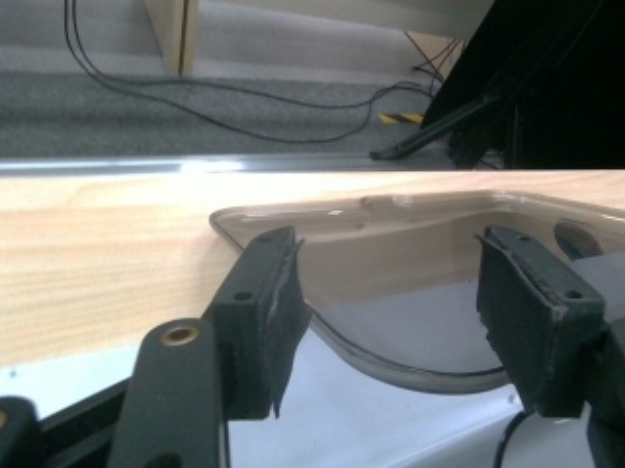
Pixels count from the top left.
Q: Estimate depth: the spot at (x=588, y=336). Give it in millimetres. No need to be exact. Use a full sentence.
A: The range from the camera to the spot at (x=588, y=336) is 67 mm.
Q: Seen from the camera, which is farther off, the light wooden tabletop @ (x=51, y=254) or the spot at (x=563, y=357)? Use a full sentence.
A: In this photo, of the light wooden tabletop @ (x=51, y=254) and the spot at (x=563, y=357), the more distant one is the light wooden tabletop @ (x=51, y=254).
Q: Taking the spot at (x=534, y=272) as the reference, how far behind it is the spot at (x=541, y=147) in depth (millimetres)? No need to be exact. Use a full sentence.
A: The spot at (x=541, y=147) is more remote from the camera than the spot at (x=534, y=272) by 1178 mm.
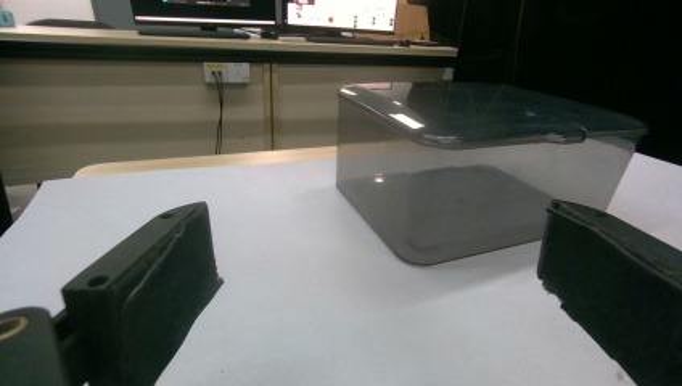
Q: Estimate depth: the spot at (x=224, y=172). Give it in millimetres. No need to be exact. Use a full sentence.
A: The range from the camera to the spot at (x=224, y=172) is 388 mm.
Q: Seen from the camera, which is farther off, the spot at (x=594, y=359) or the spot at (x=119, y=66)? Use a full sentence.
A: In this photo, of the spot at (x=594, y=359) and the spot at (x=119, y=66), the more distant one is the spot at (x=119, y=66).
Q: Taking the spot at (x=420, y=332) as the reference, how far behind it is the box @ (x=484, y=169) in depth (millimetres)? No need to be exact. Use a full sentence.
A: The box @ (x=484, y=169) is more remote from the camera than the spot at (x=420, y=332) by 31 mm.
